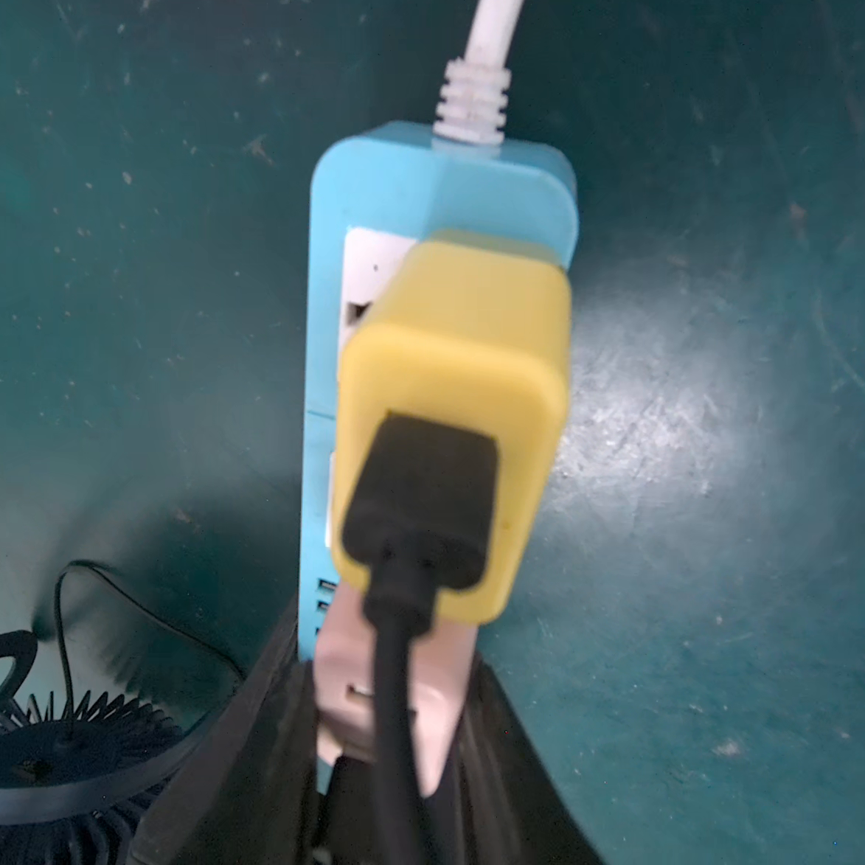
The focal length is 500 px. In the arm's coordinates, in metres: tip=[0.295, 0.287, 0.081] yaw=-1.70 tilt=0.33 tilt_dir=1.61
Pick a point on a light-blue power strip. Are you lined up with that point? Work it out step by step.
Light-blue power strip: at (406, 184)
Where the gripper would land: (448, 471)
Error right in the image ≈ -0.006 m
Error up in the image ≈ 0.081 m
Image right, in the arm's axes = (cos(yaw), sin(yaw)) = (cos(-1.70), sin(-1.70)) = (-0.129, -0.992)
Image up, in the arm's axes = (-sin(yaw), cos(yaw)) = (0.992, -0.129)
Move = error right × image right + error up × image up = -0.006 × (-0.129, -0.992) + 0.081 × (0.992, -0.129) = (0.081, -0.004) m
Target = tip + move = (0.295, 0.287) + (0.081, -0.004) = (0.376, 0.283) m
Distance to move = √(0.081² + (-0.004)²) = 0.081 m
Lined up (within 0.02 m)? 0.081 ≥ 0.02, so no
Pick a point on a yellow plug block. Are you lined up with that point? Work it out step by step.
Yellow plug block: at (456, 353)
Where the gripper would land: (448, 471)
Error right in the image ≈ 0.009 m
Error up in the image ≈ 0.068 m
Image right, in the arm's axes = (cos(yaw), sin(yaw)) = (cos(-1.70), sin(-1.70)) = (-0.129, -0.992)
Image up, in the arm's axes = (-sin(yaw), cos(yaw)) = (0.992, -0.129)
Move = error right × image right + error up × image up = 0.009 × (-0.129, -0.992) + 0.068 × (0.992, -0.129) = (0.066, -0.018) m
Target = tip + move = (0.295, 0.287) + (0.066, -0.018) = (0.361, 0.269) m
Distance to move = √(0.066² + (-0.018)²) = 0.068 m
Lined up (within 0.02 m)? 0.068 ≥ 0.02, so no
